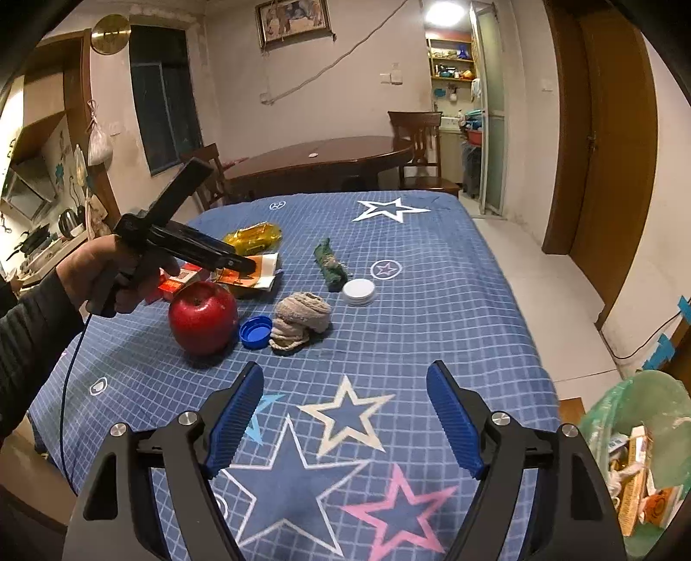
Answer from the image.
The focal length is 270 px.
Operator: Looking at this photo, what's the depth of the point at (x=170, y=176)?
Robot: 1.603 metres
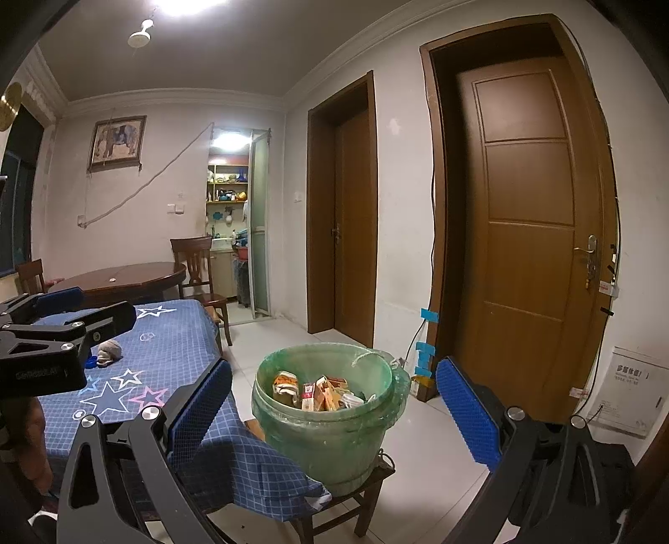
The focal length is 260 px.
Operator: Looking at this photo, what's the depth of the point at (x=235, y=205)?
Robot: 3.805 metres
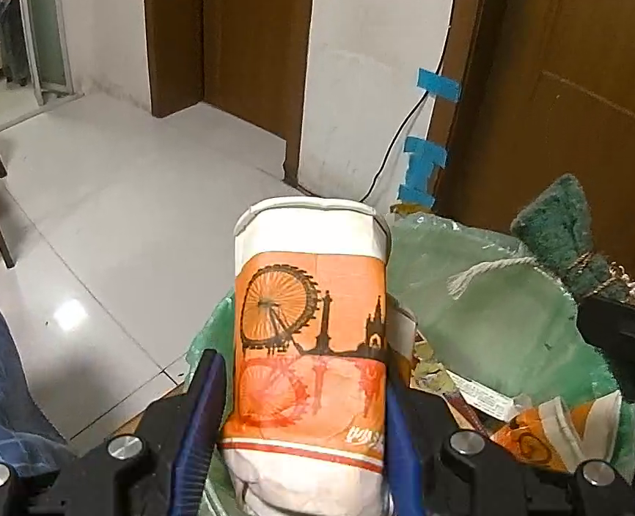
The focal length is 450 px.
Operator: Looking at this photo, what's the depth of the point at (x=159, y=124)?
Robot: 1.989 metres
